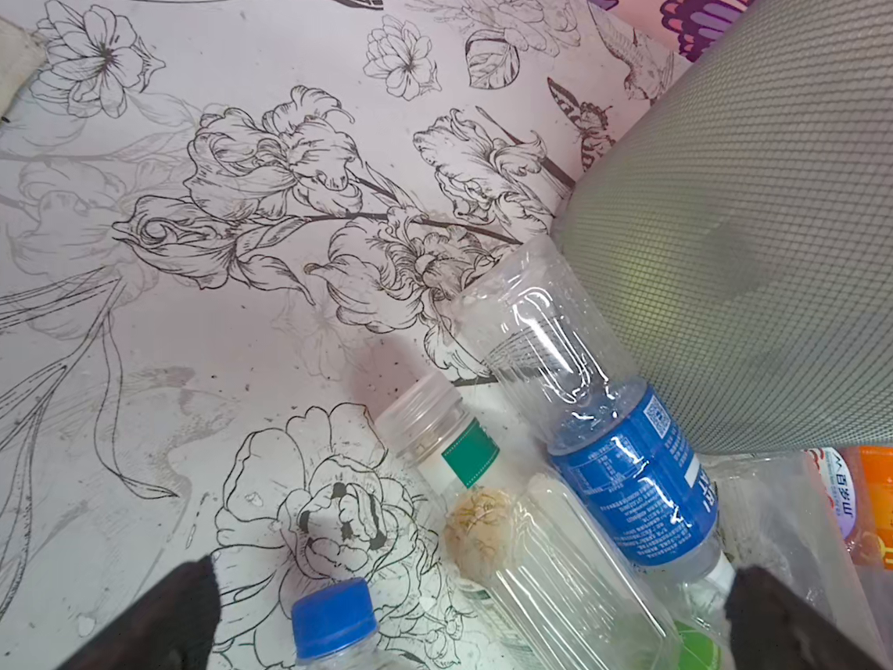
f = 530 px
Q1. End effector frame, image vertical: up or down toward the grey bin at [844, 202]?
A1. Up.

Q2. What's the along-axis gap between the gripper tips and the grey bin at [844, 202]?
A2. 12.5 cm.

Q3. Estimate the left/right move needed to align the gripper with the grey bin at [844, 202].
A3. 13.6 cm right.

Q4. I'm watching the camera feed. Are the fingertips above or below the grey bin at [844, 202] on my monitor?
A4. Below.

